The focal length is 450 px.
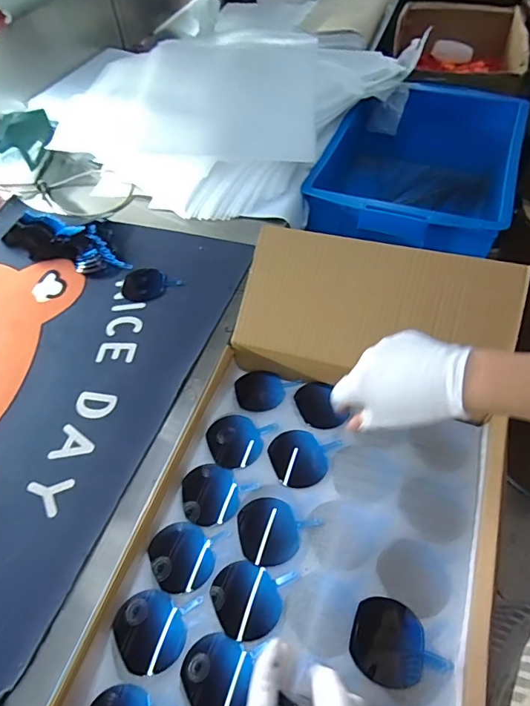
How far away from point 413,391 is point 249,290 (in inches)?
9.53

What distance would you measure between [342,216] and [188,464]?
0.458 m

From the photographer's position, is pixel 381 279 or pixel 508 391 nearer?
pixel 508 391

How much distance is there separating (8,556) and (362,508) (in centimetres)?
33.2

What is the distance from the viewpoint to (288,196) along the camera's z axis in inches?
27.68

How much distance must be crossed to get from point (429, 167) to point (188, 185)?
0.568 meters

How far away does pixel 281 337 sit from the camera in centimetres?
52.5

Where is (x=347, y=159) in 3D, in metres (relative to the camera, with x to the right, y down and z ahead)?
(0.175, -0.413, 0.998)

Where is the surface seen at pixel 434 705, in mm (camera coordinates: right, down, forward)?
(132, 275, 344)

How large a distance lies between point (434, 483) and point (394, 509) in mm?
50

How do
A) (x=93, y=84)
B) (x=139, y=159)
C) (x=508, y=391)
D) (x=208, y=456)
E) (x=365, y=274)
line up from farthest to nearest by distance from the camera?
1. (x=93, y=84)
2. (x=139, y=159)
3. (x=365, y=274)
4. (x=208, y=456)
5. (x=508, y=391)

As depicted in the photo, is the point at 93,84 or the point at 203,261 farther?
the point at 93,84

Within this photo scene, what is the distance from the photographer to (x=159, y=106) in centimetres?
74.0

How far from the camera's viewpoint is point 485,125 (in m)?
0.912

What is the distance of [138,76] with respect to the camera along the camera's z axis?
2.609ft

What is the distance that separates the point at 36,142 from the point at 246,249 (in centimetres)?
44.8

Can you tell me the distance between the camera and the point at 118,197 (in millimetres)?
756

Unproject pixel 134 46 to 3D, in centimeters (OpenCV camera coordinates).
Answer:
(-32.1, -74.8, 111.9)

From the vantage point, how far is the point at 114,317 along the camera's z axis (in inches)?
21.92

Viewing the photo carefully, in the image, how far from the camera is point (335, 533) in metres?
0.423

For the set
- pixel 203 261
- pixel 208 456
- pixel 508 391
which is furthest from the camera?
pixel 203 261

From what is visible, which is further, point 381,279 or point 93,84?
point 93,84

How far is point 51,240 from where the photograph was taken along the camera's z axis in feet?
2.051
